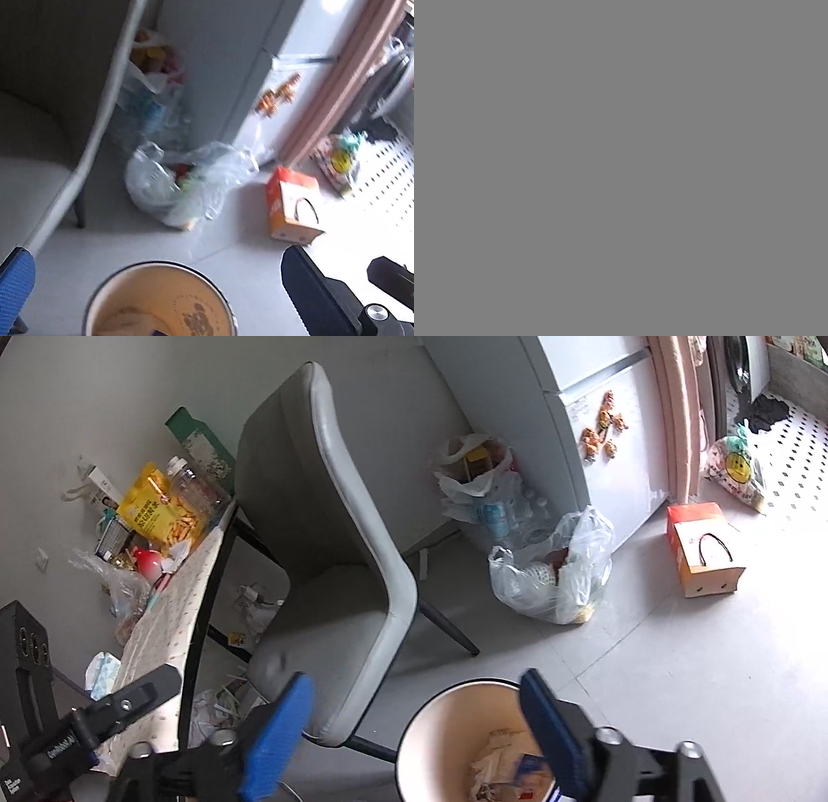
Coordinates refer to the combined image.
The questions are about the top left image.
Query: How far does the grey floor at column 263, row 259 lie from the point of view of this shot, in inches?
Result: Along the camera's viewing axis, the grey floor at column 263, row 259 is 42 inches out.
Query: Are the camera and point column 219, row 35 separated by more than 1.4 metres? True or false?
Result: False.
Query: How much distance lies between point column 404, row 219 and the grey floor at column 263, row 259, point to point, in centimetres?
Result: A string stretched from point column 404, row 219 to the grey floor at column 263, row 259 would measure 111 centimetres.
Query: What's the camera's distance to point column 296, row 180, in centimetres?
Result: Relative to the camera, point column 296, row 180 sits at a depth of 124 centimetres.
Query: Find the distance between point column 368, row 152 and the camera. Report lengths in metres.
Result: Along the camera's viewing axis, point column 368, row 152 is 1.85 metres out.
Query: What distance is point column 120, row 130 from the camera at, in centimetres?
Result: The distance between the lens and point column 120, row 130 is 105 centimetres.
